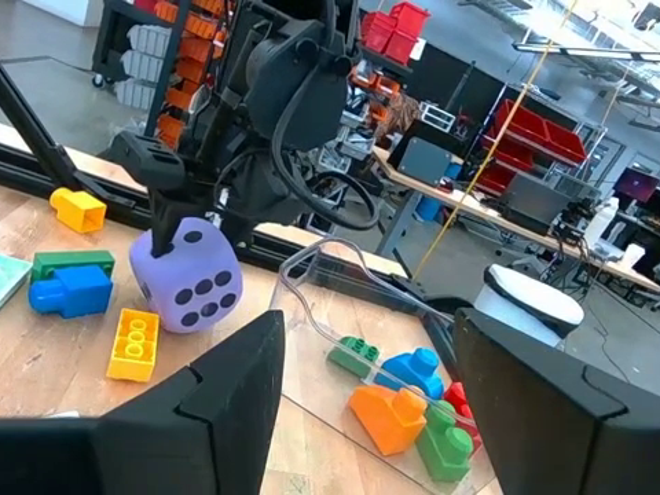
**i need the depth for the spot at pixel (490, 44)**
The spot at pixel (490, 44) appears at a camera distance of 4.79 m.

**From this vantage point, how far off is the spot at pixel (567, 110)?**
Seen from the camera, the spot at pixel (567, 110) lies at a depth of 4.97 m.

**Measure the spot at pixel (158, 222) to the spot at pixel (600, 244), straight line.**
The Euclidean distance from the spot at pixel (158, 222) to the spot at pixel (600, 244) measures 2.94 m.

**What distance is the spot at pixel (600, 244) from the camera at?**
Judging by eye, the spot at pixel (600, 244) is 2.69 m from the camera.

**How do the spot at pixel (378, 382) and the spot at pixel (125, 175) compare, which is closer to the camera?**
For the spot at pixel (378, 382) versus the spot at pixel (125, 175), closer to the camera is the spot at pixel (378, 382).

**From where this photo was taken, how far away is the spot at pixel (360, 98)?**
The distance from the camera to the spot at pixel (360, 98) comes out to 2.10 m.

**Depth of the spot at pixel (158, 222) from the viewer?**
Looking through the camera, the spot at pixel (158, 222) is about 0.35 m away.

